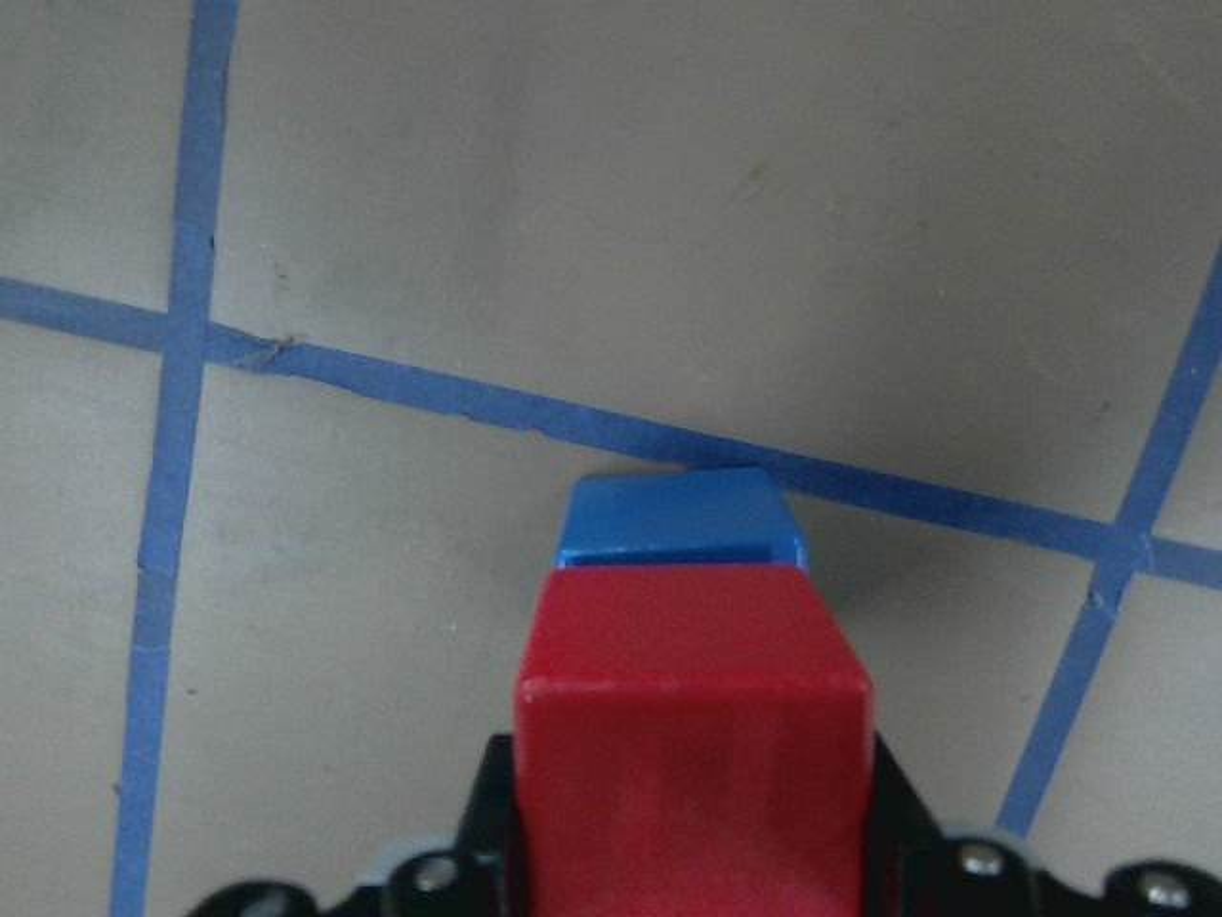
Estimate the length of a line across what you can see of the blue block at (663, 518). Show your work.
Real size ≈ 4.9 cm
Edge pixels: (564, 518), (793, 518)
Size in pixels = 793 − 564 = 229 px
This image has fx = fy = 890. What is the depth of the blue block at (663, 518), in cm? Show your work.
Distance = focal length × real size / size in pixels = 890 × 4.9 / 229 = 19.0 cm
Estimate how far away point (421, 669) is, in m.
0.236
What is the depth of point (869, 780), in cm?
13.0
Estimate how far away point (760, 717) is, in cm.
12.4
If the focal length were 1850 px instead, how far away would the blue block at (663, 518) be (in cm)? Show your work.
Distance = focal length × real size / size in pixels = 1850 × 4.9 / 229 = 39.6 cm
